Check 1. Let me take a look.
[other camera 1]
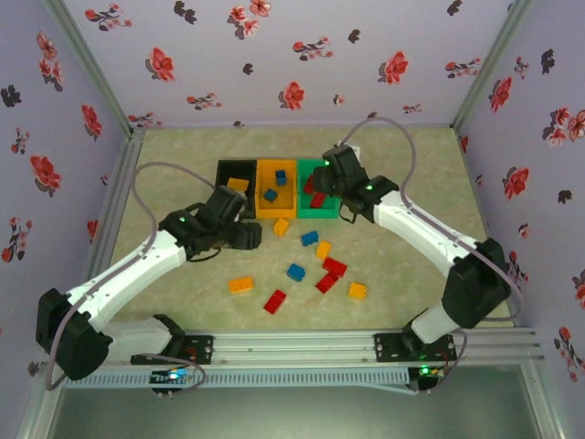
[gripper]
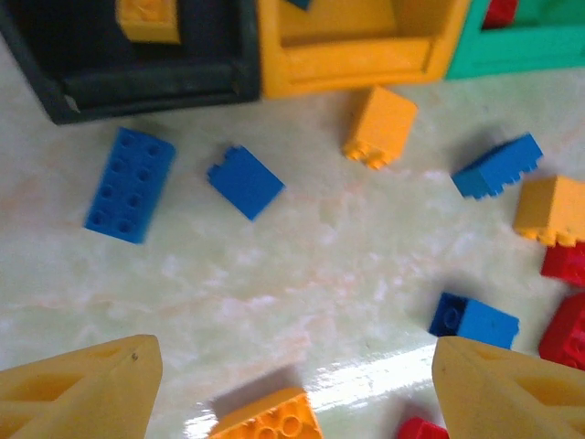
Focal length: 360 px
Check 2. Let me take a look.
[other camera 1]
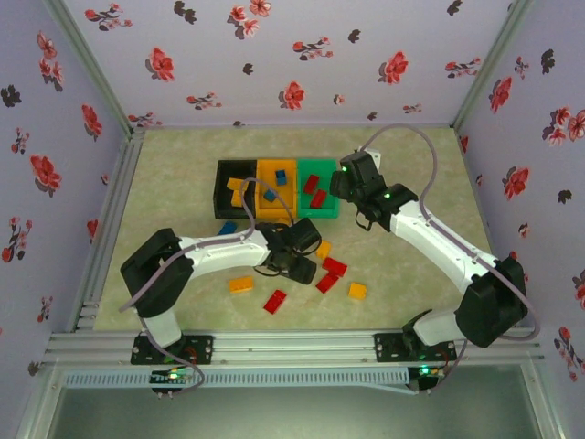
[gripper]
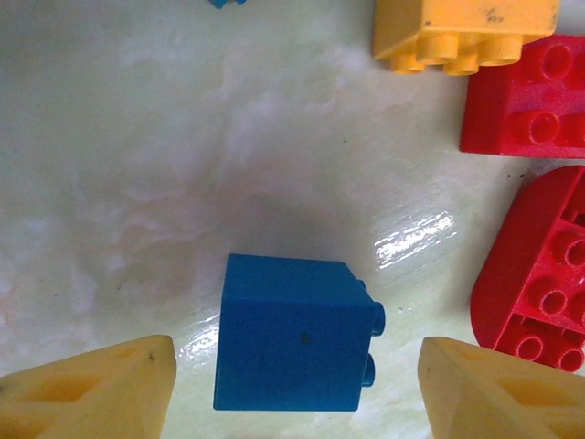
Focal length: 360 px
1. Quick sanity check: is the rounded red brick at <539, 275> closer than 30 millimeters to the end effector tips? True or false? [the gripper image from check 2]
False.
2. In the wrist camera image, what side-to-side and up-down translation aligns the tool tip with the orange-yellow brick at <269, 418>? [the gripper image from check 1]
16 millimeters to the left and 141 millimeters down should do it.
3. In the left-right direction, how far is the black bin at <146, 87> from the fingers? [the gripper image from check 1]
85 millimeters to the left.
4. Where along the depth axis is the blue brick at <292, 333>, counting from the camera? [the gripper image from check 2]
Maybe 88 millimeters.
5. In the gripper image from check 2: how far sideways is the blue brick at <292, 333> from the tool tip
1 millimeter to the left, more or less.
